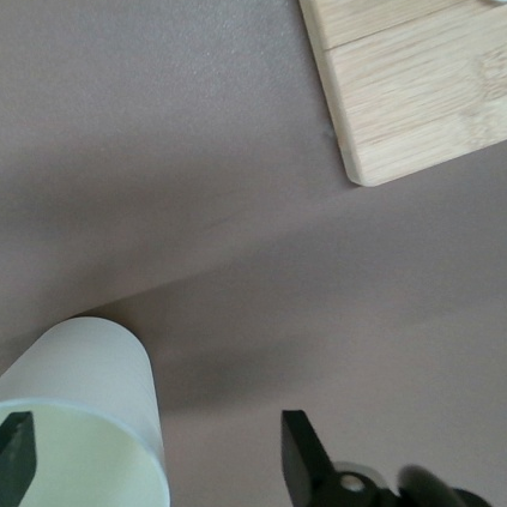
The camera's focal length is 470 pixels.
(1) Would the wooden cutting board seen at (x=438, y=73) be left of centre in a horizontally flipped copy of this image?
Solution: yes
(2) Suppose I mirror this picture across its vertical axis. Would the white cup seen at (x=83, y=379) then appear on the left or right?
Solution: right
